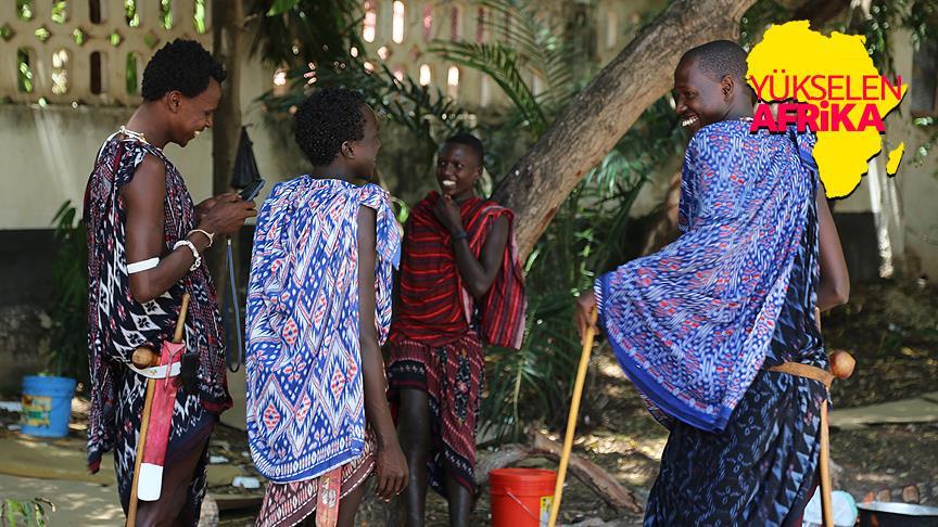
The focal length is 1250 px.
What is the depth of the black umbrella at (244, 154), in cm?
444.5
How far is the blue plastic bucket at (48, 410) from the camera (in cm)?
678.9
